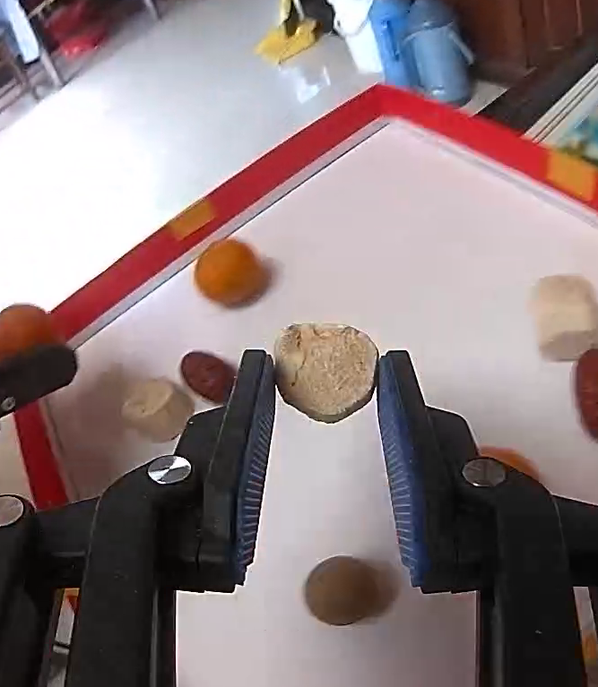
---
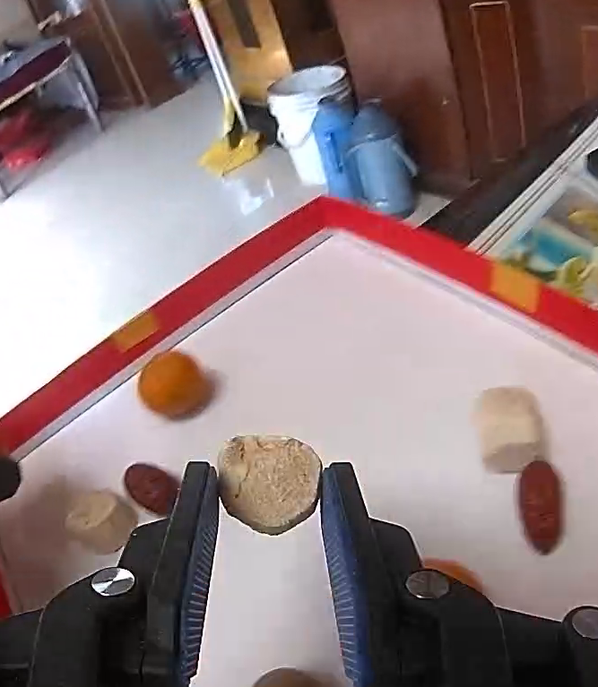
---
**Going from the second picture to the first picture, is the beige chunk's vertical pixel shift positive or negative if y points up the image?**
positive

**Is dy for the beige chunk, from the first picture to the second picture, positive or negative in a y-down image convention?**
positive

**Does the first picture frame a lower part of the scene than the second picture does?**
yes

